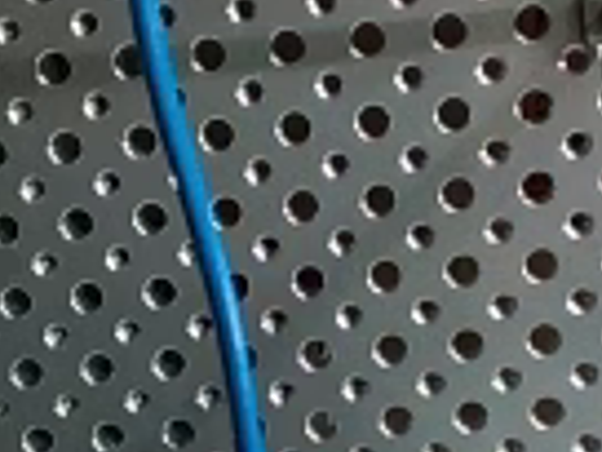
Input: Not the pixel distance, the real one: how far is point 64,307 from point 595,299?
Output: Approx. 140 millimetres.
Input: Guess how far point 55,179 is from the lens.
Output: Approx. 350 millimetres.
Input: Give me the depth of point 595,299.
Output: Approx. 346 millimetres.
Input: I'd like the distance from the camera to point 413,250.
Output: Approx. 345 millimetres.
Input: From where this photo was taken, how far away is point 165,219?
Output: Approx. 351 millimetres.
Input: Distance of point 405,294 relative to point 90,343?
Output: Approx. 86 millimetres.
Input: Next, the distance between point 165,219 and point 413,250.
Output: Approx. 65 millimetres.
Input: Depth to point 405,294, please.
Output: Approx. 348 millimetres.
